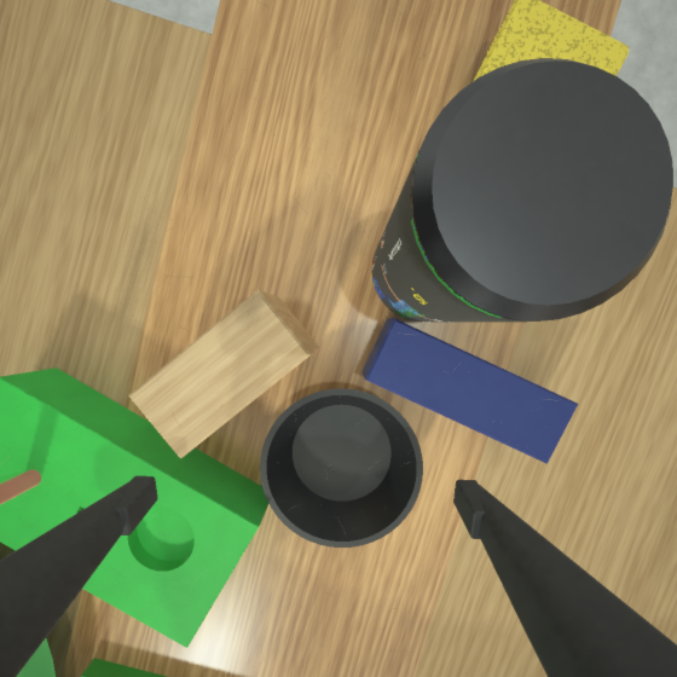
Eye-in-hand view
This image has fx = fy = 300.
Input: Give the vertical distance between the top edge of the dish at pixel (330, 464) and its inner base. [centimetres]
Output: 2.2
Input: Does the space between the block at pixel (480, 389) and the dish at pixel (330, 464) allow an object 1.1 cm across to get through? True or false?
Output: False.
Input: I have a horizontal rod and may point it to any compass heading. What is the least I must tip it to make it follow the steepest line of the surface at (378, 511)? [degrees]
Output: 62
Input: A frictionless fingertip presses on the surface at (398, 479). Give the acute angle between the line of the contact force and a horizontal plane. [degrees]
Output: 29
